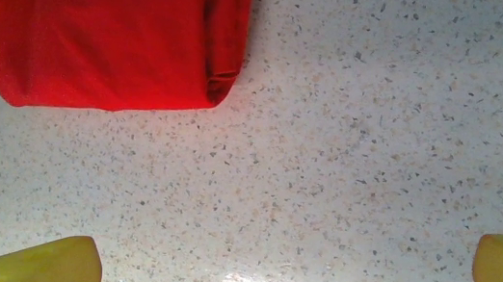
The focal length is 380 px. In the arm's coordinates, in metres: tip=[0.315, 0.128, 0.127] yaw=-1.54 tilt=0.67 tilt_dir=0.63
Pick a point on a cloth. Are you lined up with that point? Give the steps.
Cloth: at (134, 22)
Spot straight below the gripper: (376, 196)
Error right in the picture ≈ -0.133 m
Error up in the picture ≈ 0.103 m
Picture right, in the arm's axes = (cos(yaw), sin(yaw)) = (cos(-1.54), sin(-1.54)) = (0.031, -1.000)
Picture up, in the arm's axes = (-sin(yaw), cos(yaw)) = (1.000, 0.031)
Move = error right · picture right + error up · picture up = -0.133 · (0.031, -1.000) + 0.103 · (1.000, 0.031) = (0.099, 0.136) m
New position = tip + move = (0.315, 0.128) + (0.099, 0.136) = (0.414, 0.264) m
Length of the move = √(0.099² + 0.136²) = 0.168 m
Lined up (within 0.02 m)? 0.168 ≥ 0.02, so no
